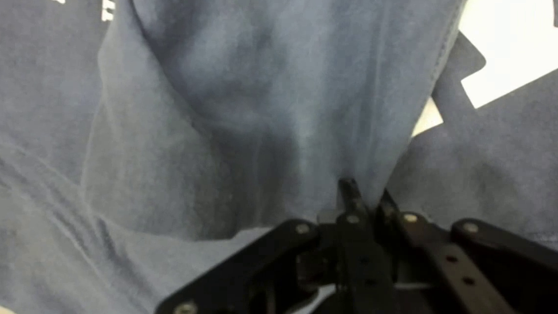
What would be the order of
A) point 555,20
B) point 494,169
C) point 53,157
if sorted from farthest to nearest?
point 53,157, point 494,169, point 555,20

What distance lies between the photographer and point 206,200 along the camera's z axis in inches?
5.89

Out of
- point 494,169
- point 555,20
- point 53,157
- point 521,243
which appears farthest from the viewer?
point 53,157

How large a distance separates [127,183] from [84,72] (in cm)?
6.9

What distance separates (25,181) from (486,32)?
0.245 m

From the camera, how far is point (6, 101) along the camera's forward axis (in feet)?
0.622

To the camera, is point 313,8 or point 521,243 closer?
point 521,243

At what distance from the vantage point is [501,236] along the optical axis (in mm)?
112

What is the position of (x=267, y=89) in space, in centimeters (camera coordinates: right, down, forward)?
(-0.5, -2.9, 15.8)

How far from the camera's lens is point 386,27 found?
0.138 meters

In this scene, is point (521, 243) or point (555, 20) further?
point (555, 20)

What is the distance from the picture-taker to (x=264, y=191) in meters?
0.168

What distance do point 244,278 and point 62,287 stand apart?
194 mm

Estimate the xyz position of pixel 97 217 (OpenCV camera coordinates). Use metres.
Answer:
(-0.104, 0.035, 0.212)

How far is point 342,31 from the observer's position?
14.1 cm

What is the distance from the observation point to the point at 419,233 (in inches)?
4.58

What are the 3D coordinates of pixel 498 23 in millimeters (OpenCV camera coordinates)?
(85, -51, 137)

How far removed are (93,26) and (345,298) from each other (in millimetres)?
160

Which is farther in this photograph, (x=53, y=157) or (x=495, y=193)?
(x=53, y=157)

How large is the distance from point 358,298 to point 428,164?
9.6 cm

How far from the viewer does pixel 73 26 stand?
0.170 m

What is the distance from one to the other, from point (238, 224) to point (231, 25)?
86 millimetres

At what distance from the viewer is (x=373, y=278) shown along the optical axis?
0.292ft
